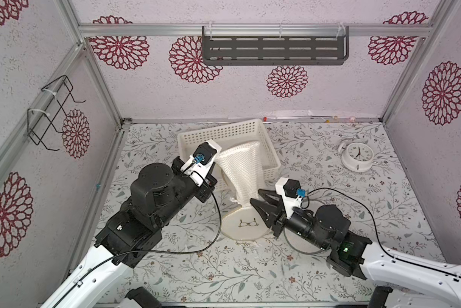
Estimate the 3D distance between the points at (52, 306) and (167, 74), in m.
0.862
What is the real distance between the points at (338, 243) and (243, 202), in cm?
23.3
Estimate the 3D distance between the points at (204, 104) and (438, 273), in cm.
97.0
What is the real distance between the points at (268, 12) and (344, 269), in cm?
78.9
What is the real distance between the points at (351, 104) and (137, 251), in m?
1.081
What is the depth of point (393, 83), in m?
1.153
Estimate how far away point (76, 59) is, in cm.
91.1
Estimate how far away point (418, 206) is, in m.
0.978
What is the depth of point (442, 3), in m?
0.889
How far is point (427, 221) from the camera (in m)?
0.953
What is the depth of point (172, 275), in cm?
83.3
